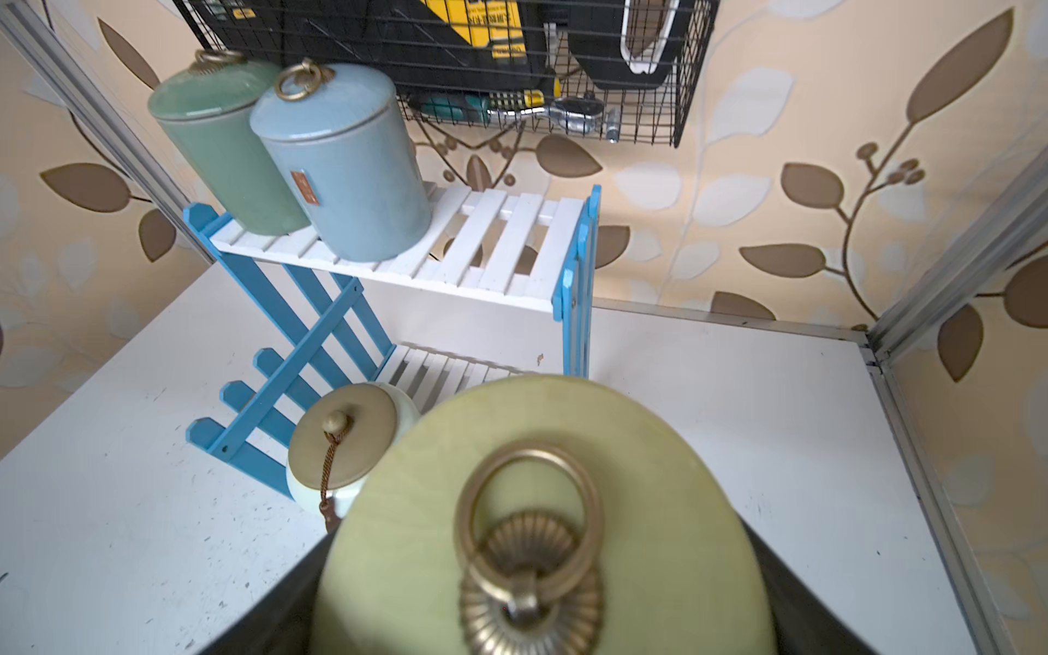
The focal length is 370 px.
Operator: Judging by the image, how wide do you think the white-blue canister located at (329,126) is? [cm] Round it. Tell me briefly.
Robot: Around 7 cm across.
Operator: How far into the scene is the white-blue canister located at (329,126), counting from the camera? [cm] Round it. Tell me briefly.
Robot: Around 19 cm.
